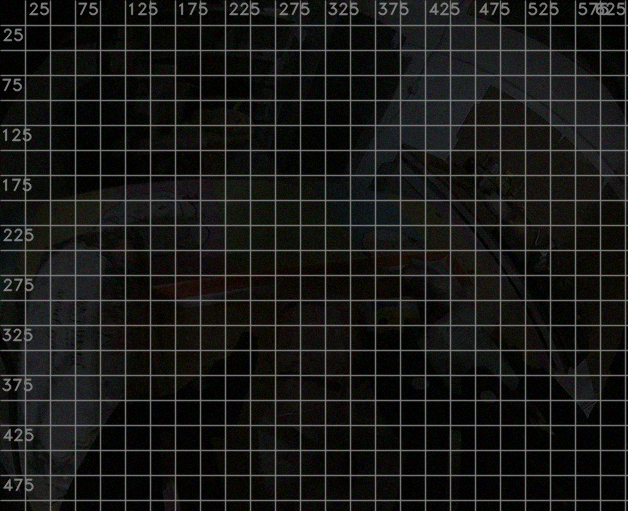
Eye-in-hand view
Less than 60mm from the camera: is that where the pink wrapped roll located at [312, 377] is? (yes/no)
No.

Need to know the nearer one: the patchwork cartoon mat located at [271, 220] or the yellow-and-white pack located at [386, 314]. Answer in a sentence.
Of the yellow-and-white pack located at [386, 314] and the patchwork cartoon mat located at [271, 220], the one nearer the lens is the yellow-and-white pack.

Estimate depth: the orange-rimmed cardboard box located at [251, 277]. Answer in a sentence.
Looking through the camera, the orange-rimmed cardboard box located at [251, 277] is about 150mm away.

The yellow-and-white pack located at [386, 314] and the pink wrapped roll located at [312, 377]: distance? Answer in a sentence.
Taking depth into account, the yellow-and-white pack located at [386, 314] and the pink wrapped roll located at [312, 377] are 79mm apart.

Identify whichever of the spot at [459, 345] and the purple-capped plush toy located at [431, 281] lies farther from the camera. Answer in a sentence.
Checking the spot at [459, 345] against the purple-capped plush toy located at [431, 281], the farther from the camera turns out to be the purple-capped plush toy located at [431, 281].

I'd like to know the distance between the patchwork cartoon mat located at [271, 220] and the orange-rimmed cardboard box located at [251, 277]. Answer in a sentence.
The direct distance between the patchwork cartoon mat located at [271, 220] and the orange-rimmed cardboard box located at [251, 277] works out to 107mm.

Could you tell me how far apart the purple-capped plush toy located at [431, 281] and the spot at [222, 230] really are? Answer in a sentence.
The spot at [222, 230] lies at a distance from the purple-capped plush toy located at [431, 281] of about 193mm.

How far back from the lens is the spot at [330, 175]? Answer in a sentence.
From the lens, the spot at [330, 175] is about 2069mm away.

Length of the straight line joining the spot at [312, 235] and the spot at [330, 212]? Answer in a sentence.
The spot at [312, 235] and the spot at [330, 212] sit about 54mm from each other.

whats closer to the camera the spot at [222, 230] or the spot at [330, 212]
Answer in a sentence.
In this photo, of the spot at [222, 230] and the spot at [330, 212], the one closer to the camera is the spot at [222, 230].

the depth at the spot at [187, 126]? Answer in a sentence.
The depth of the spot at [187, 126] is 823mm.

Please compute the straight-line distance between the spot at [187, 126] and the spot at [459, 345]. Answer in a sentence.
The 3D distance between the spot at [187, 126] and the spot at [459, 345] comes to 1184mm.

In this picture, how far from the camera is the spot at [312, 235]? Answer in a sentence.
The spot at [312, 235] sits 245mm from the camera.

